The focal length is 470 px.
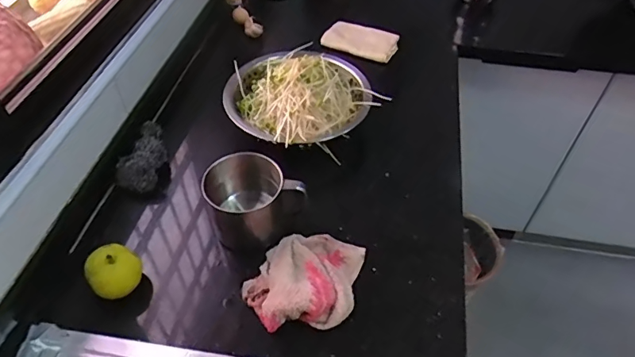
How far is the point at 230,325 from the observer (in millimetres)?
643

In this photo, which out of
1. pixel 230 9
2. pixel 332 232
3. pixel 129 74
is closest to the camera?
pixel 332 232

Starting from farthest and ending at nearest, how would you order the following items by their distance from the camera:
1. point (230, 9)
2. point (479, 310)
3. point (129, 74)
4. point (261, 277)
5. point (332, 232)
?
point (479, 310) > point (230, 9) > point (129, 74) > point (332, 232) > point (261, 277)

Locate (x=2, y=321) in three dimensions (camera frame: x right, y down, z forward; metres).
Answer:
(-0.416, 0.190, 0.620)

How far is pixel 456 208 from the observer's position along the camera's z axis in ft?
2.634

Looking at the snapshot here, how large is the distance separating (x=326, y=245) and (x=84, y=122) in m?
0.430

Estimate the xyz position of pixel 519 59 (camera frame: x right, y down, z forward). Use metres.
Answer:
(0.502, -0.295, 1.167)

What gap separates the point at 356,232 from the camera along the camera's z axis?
2.422 feet

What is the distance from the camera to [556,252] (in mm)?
1661

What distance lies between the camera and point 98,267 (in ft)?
2.060

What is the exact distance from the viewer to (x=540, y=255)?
1644 millimetres

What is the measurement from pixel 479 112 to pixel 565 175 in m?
0.412

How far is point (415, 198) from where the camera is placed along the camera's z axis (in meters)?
0.796

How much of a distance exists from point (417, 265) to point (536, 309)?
1.026 meters

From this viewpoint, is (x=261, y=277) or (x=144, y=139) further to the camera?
(x=144, y=139)

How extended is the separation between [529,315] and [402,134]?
982 mm

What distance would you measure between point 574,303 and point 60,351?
4.963 ft

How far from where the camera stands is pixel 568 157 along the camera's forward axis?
1.530 m

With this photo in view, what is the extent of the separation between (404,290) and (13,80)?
25.46 inches

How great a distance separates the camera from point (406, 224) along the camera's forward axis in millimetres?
761

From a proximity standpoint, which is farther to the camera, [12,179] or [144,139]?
[144,139]

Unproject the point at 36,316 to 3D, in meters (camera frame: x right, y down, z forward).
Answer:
(-0.388, 0.191, 0.649)
